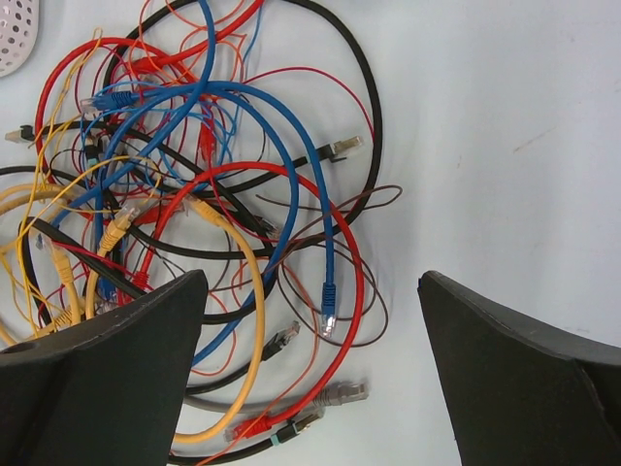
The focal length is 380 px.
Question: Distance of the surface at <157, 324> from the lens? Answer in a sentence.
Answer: The camera is 104mm from the surface at <157, 324>.

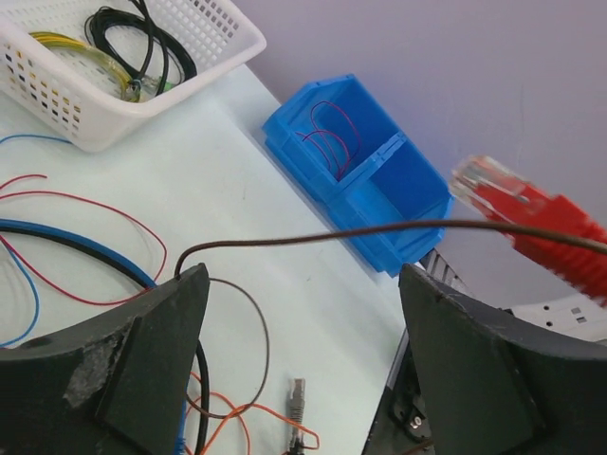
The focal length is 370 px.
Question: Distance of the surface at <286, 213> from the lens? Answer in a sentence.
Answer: The camera is 525mm from the surface at <286, 213>.

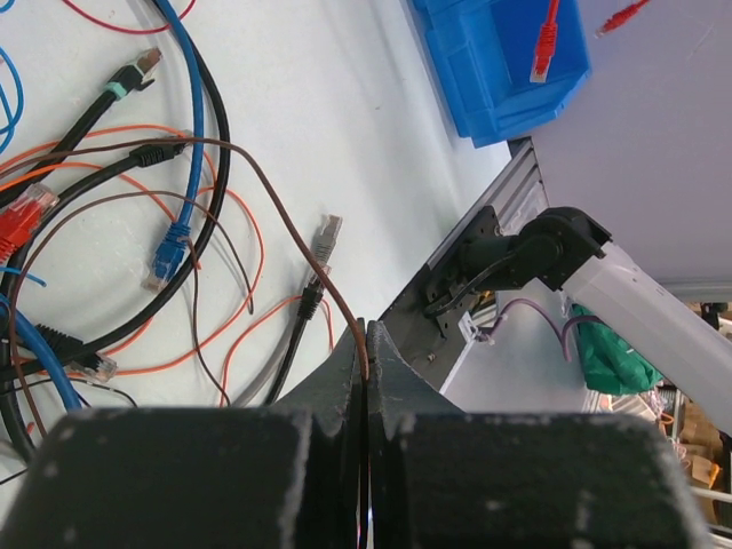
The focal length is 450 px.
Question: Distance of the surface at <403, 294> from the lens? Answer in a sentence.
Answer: The camera is 449mm from the surface at <403, 294>.

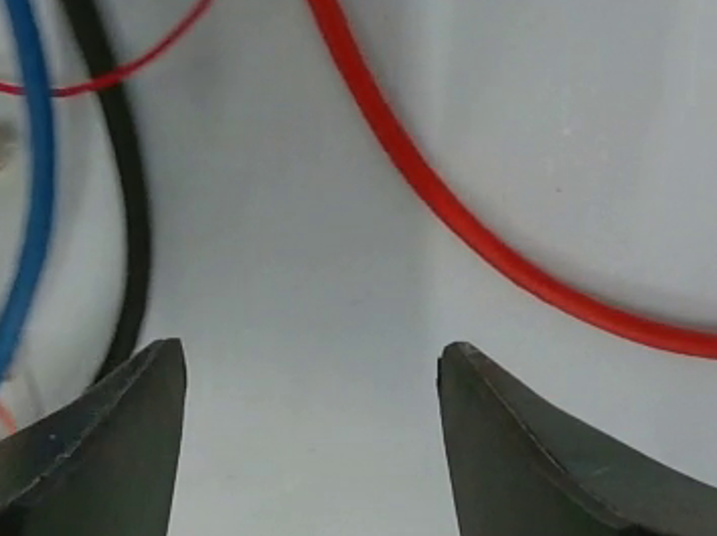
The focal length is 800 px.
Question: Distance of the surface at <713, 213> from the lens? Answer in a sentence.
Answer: The camera is 181mm from the surface at <713, 213>.

